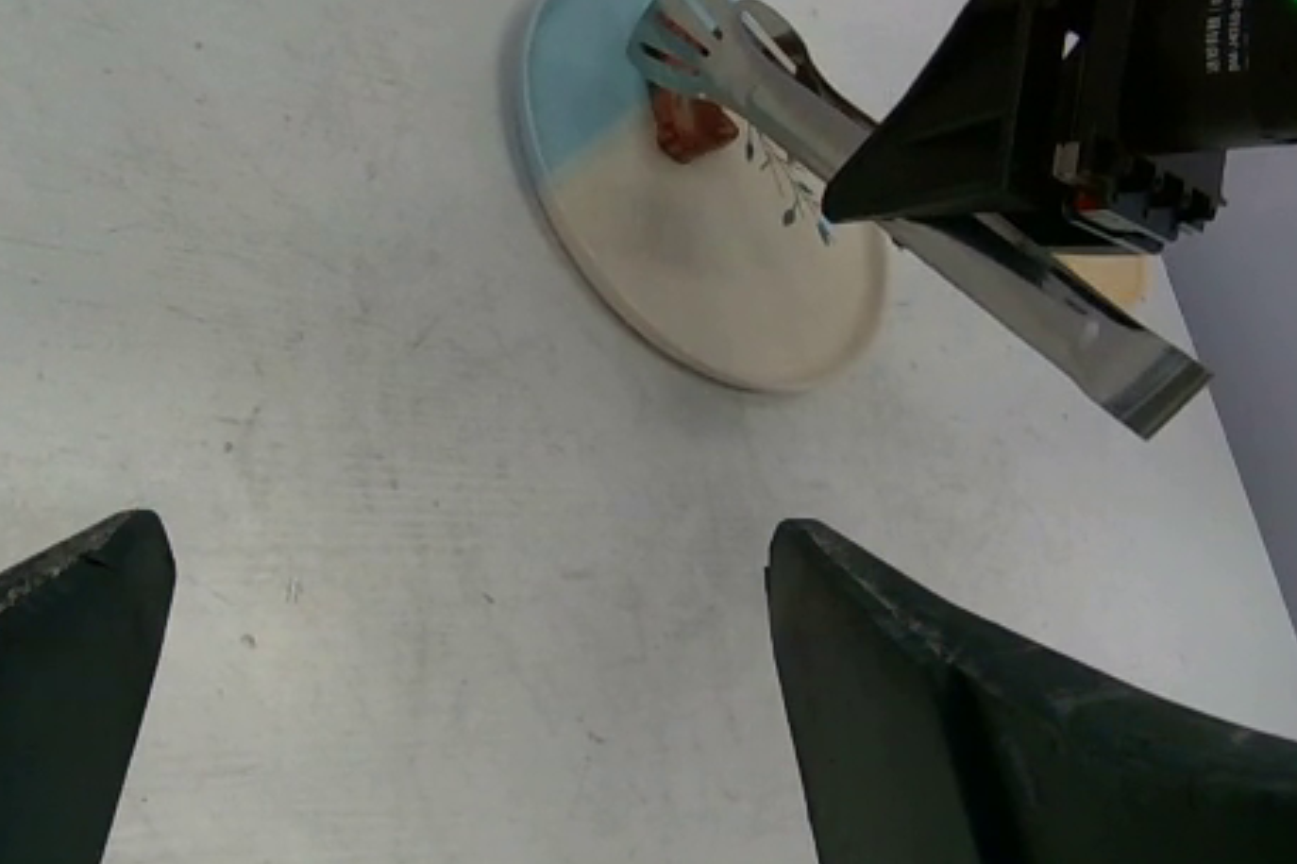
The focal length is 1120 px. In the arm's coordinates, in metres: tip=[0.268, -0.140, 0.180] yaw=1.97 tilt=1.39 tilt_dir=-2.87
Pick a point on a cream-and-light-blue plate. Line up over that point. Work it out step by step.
Cream-and-light-blue plate: at (709, 256)
Where the gripper would land: (92, 733)
Gap right in the image ≈ 0.211 m
Gap up in the image ≈ 0.215 m
Image right, in the arm's axes = (cos(yaw), sin(yaw)) = (cos(1.97), sin(1.97)) = (-0.389, 0.921)
Image up, in the arm's axes = (-sin(yaw), cos(yaw)) = (-0.921, -0.389)
Move = gap right × image right + gap up × image up = 0.211 × (-0.389, 0.921) + 0.215 × (-0.921, -0.389) = (-0.280, 0.111) m
New position = tip + move = (0.268, -0.140) + (-0.280, 0.111) = (-0.012, -0.029) m
Distance to move = √((-0.280)² + 0.111²) = 0.301 m
Lined up to begin with (within 0.02 m)? 0.301 ≥ 0.02, so no
